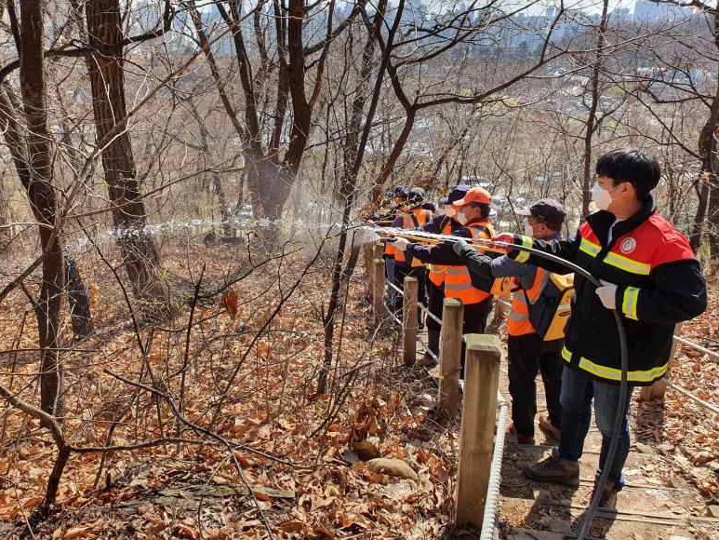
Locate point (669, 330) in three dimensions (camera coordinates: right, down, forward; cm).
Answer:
(174, 34, 283)

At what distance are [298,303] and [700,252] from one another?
1383 centimetres

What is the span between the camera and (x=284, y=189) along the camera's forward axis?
9.60 metres

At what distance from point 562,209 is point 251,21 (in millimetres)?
8349

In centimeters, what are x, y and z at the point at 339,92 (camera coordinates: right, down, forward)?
(-41, -370, 1052)

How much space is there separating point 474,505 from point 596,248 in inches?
65.5

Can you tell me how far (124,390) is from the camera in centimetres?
406

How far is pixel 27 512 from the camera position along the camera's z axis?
2842 millimetres

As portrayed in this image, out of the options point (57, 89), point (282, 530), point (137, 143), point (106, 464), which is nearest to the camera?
point (282, 530)

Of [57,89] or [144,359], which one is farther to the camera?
[57,89]

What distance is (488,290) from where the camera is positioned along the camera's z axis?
178 inches

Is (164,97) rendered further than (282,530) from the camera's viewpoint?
Yes

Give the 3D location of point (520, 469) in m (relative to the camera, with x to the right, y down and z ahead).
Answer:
(1.19, 1.47, 3.70)

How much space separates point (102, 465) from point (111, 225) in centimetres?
515

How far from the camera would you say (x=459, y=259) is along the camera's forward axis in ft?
16.3

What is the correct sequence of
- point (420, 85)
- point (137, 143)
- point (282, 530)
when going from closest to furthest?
point (282, 530)
point (420, 85)
point (137, 143)

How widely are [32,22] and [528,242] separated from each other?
3.57 m

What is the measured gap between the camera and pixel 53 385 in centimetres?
363

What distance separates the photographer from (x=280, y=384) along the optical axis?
4.98 m

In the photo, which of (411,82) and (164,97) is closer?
(164,97)

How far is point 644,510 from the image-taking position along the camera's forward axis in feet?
10.7

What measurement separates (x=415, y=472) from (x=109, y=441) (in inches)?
83.3

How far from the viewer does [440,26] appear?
616cm
